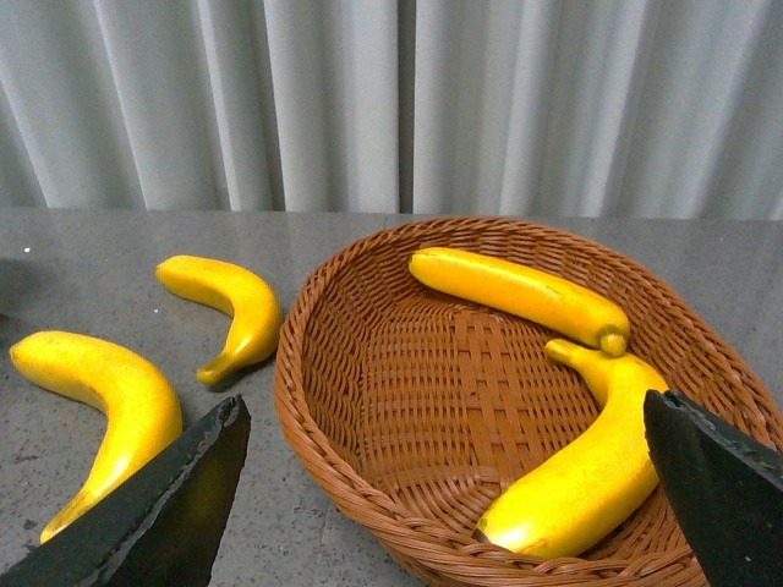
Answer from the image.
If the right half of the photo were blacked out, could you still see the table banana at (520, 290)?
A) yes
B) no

B)

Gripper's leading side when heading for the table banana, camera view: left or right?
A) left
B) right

B)

